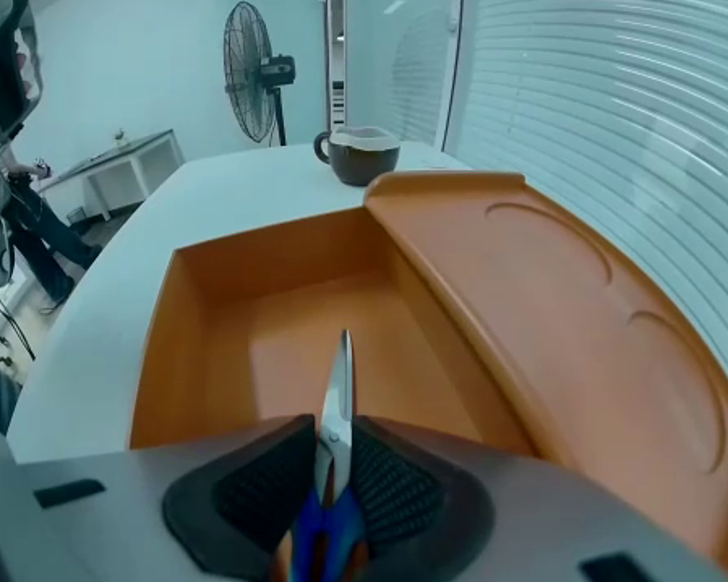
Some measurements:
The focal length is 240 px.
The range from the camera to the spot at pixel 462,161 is 53.3 cm.
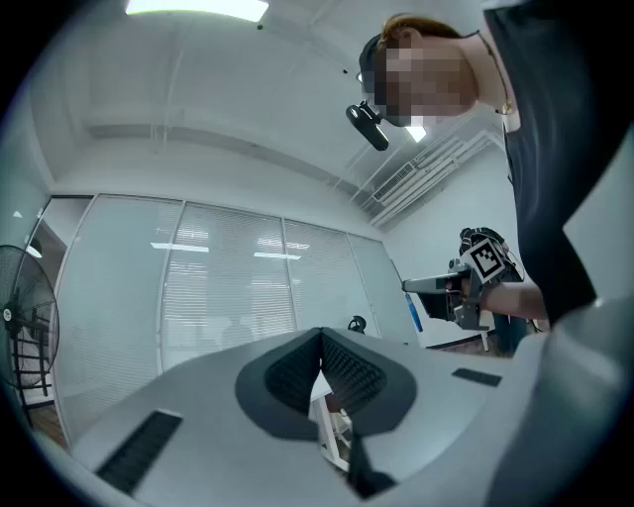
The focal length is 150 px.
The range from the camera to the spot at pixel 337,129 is 193.5 cm.
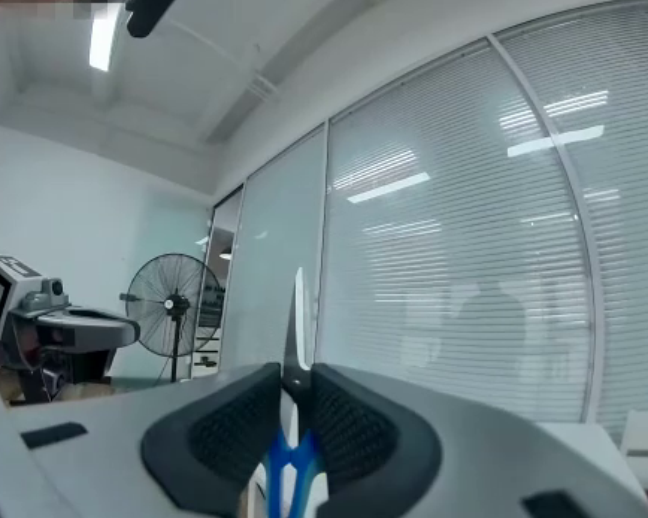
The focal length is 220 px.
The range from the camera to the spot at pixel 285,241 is 141.1 cm.
